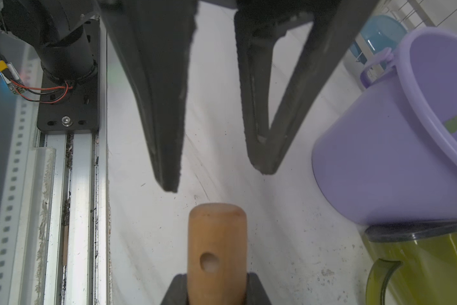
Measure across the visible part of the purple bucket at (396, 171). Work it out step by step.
Real size ~ 20.2 cm
Edges: (417, 29), (426, 219)
Size in the image = sqrt((426 - 417)**2 + (219 - 29)**2) = 190 px
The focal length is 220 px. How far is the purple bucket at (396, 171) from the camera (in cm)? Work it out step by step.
Depth = focal length * real size / size in the image = 220 * 20.2 / 190 = 23.4 cm
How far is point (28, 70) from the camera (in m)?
0.299
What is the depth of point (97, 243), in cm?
24.5
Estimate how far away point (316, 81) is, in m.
0.070
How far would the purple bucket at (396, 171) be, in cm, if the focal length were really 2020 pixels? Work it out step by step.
Depth = focal length * real size / size in the image = 2020 * 20.2 / 190 = 214.8 cm
